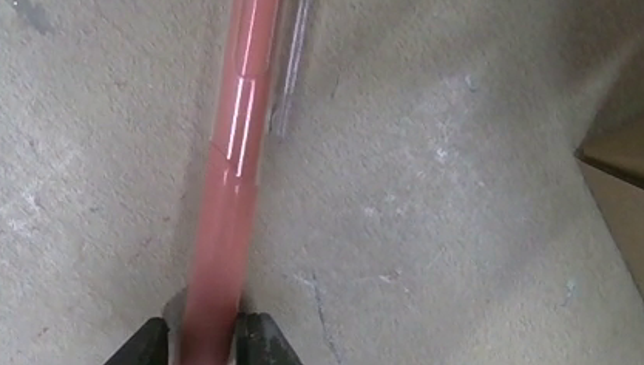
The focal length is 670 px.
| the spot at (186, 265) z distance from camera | 14.5 cm |
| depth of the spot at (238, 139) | 13.8 cm |
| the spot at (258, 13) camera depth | 13.2 cm |
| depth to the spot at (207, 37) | 13.4 cm |
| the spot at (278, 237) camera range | 14.8 cm |
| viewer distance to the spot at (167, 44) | 13.2 cm |
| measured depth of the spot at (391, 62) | 14.3 cm |
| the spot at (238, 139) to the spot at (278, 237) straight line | 2.5 cm |
